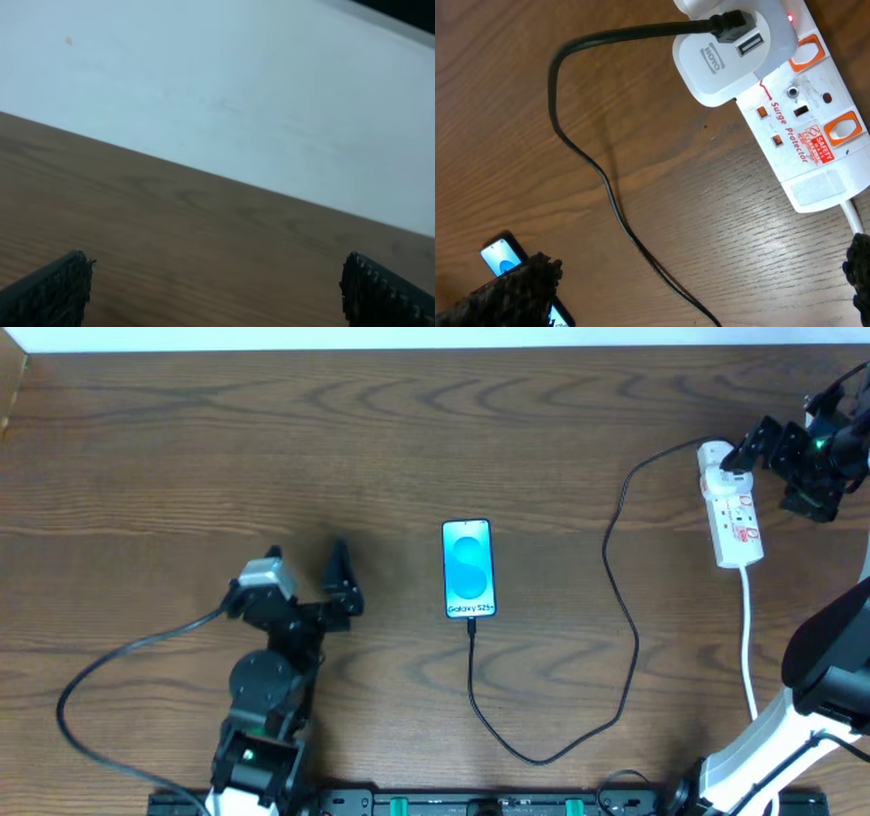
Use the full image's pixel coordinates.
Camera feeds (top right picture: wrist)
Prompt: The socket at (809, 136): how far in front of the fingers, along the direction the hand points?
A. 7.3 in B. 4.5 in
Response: B.

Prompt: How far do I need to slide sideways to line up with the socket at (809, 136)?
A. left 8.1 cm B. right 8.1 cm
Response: B.

